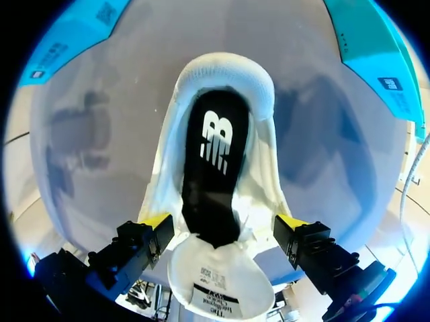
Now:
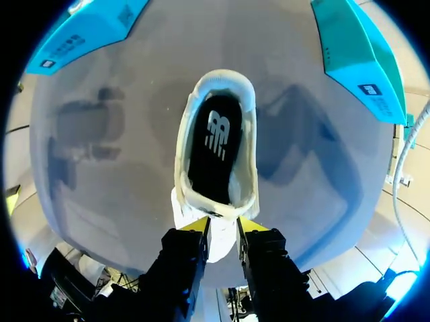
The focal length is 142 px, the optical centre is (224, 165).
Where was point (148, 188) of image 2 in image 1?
[144, 200]
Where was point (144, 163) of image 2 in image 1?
[136, 174]
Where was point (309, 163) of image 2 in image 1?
[328, 164]
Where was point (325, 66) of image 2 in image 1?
[342, 54]
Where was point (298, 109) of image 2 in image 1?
[315, 101]
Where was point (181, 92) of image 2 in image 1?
[171, 88]
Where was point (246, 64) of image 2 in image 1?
[250, 48]
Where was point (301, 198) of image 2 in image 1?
[317, 204]
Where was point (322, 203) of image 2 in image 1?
[338, 207]
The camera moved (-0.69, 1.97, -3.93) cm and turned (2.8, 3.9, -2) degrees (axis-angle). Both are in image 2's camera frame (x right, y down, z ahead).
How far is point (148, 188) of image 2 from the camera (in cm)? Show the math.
Same point in image 1: (144, 200)
Lens distortion: too large to triangulate
Estimated depth ≈ 21.8 cm
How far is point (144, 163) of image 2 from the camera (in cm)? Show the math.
Same point in image 1: (136, 174)
Lens distortion: too large to triangulate
Estimated depth ≈ 20.6 cm
